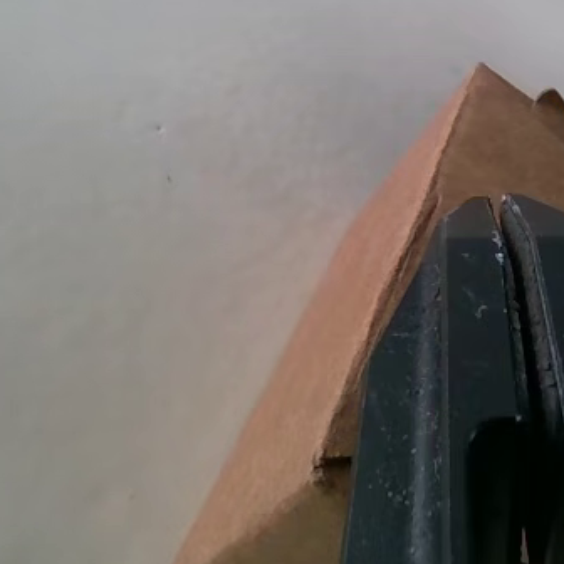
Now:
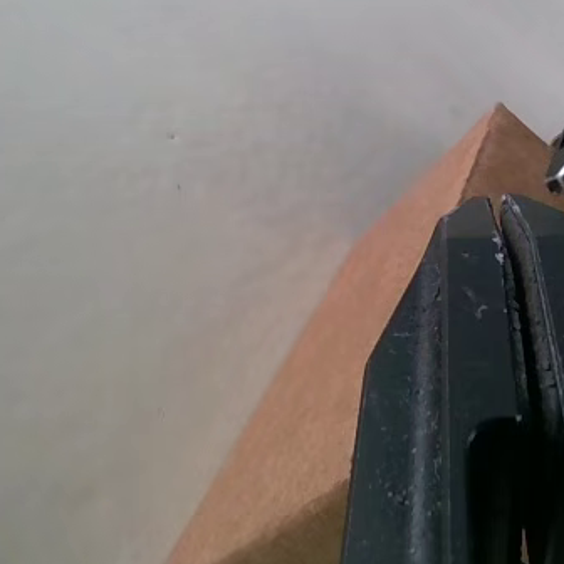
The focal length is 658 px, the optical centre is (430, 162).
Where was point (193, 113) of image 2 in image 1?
[178, 102]
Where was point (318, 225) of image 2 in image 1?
[314, 203]
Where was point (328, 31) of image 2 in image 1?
[313, 1]
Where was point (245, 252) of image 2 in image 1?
[241, 237]
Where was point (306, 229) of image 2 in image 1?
[302, 207]
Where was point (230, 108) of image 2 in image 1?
[216, 92]
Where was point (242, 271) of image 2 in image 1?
[239, 256]
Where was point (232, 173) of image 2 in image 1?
[222, 159]
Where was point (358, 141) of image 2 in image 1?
[351, 112]
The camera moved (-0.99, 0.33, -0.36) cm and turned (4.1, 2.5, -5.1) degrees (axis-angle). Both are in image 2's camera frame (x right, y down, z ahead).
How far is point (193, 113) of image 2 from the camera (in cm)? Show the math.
Same point in image 1: (178, 102)
Lens distortion: small
With the camera's turn undone = (178, 102) rotated by (-4.1, -2.5, 5.1) degrees = (150, 125)
Disparity in x = 150 - 193 = -43 px
Pixels from centre = 150 - 430 = -280 px
Depth = (focal length * move right - pixels from centre * move ahead) / disparity = (658 * (-0.99) - (-280) * (-0.36)) / (-43) = (-651.42 - 100.8) / (-43) = -752.22 / (-43) = 17.5 cm
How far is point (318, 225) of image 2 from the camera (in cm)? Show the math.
Same point in image 1: (314, 203)
Lens distortion: small
With the camera's turn undone = (314, 203) rotated by (-4.1, -2.5, 5.1) degrees = (278, 239)
Disparity in x = 278 - 318 = -40 px
Pixels from centre = 278 - 430 = -152 px
Depth = (focal length * move right - pixels from centre * move ahead) / disparity = (658 * (-0.99) - (-152) * (-0.36)) / (-40) = (-651.42 - 54.72) / (-40) = -706.14 / (-40) = 17.7 cm
